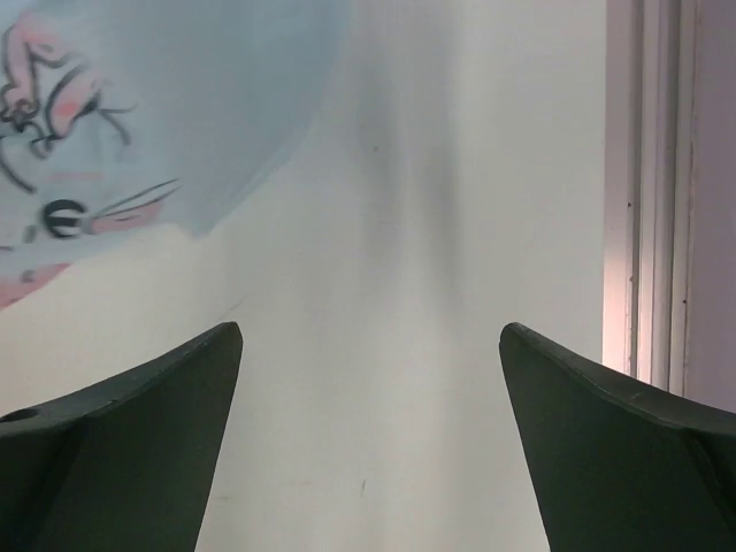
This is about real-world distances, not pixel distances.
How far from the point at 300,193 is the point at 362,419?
0.534 feet

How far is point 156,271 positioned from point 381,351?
0.166 meters

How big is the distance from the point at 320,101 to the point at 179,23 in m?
0.106

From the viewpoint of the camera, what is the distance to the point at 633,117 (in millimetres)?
296

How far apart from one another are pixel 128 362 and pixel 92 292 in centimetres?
5.6

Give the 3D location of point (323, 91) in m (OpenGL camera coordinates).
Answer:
(-0.030, 0.120, -0.298)

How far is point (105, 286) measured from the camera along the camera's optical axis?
319 mm

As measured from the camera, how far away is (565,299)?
0.304 m

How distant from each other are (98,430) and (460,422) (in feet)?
0.907

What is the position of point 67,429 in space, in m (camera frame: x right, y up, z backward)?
(-0.045, -0.023, -0.067)

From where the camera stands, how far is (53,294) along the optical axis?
0.323 m

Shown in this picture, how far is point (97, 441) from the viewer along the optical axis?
73 mm

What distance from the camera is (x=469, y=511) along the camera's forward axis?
32.2cm

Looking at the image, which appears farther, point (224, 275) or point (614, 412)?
point (224, 275)

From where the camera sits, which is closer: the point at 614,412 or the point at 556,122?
the point at 614,412

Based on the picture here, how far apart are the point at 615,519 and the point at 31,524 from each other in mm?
93

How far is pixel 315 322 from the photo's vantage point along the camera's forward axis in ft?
1.026

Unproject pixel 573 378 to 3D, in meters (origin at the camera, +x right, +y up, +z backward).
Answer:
(0.044, -0.022, -0.095)

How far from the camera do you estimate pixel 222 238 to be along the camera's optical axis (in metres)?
0.310

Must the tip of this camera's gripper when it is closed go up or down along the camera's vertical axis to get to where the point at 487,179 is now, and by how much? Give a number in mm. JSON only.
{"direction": "up", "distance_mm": 79}

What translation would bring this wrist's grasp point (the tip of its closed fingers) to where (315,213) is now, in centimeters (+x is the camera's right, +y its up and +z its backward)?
(-3.5, 5.8, -15.6)

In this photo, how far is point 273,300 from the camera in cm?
31.2

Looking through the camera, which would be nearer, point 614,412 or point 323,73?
point 614,412

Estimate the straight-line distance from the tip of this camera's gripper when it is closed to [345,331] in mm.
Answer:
165

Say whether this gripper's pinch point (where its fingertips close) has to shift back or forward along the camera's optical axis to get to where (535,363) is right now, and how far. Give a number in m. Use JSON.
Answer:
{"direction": "back", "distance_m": 0.032}
